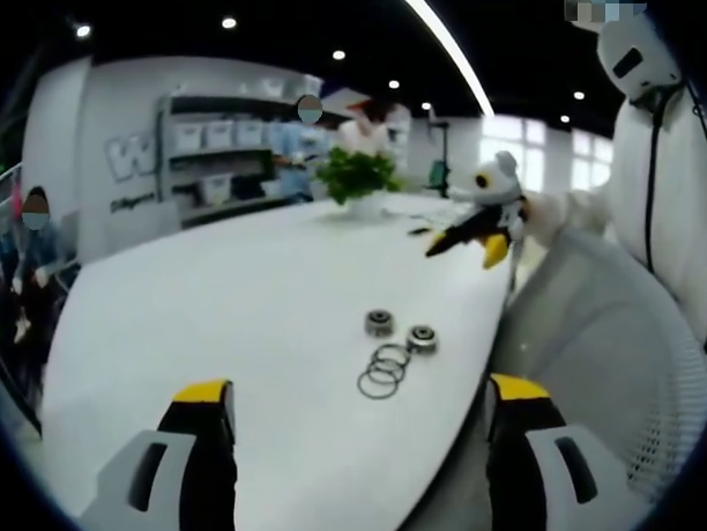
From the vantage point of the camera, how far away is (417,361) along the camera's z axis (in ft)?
0.898

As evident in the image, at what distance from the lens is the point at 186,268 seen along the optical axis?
1.744 ft

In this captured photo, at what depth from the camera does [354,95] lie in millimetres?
3379

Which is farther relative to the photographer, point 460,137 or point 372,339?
point 460,137

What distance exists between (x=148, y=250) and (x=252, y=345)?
0.778m

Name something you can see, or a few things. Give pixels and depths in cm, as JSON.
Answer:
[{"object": "wheels", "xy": [379, 322], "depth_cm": 32.0}]

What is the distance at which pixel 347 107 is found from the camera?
335.3cm

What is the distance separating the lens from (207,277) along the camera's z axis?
1.602 ft

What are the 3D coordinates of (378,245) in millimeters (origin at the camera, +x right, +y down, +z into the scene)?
(70, -55, 690)

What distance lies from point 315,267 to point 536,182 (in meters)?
4.934

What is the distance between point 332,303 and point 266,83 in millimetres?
2552

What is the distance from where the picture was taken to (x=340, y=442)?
0.175m

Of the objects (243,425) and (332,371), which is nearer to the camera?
(243,425)

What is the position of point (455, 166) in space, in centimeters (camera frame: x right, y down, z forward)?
(211.4, -206.9, 450.1)

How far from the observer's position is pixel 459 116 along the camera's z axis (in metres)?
4.161

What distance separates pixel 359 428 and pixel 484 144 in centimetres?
532.5

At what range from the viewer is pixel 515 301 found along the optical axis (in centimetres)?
35.6

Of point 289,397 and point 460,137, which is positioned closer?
point 289,397
